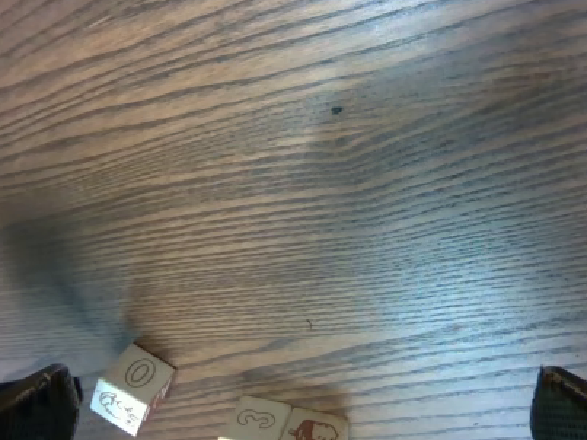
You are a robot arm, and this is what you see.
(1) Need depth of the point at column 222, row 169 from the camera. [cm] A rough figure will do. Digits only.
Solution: 21
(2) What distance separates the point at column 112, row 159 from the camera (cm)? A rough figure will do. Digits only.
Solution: 23
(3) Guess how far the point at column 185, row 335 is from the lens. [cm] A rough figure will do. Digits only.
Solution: 26
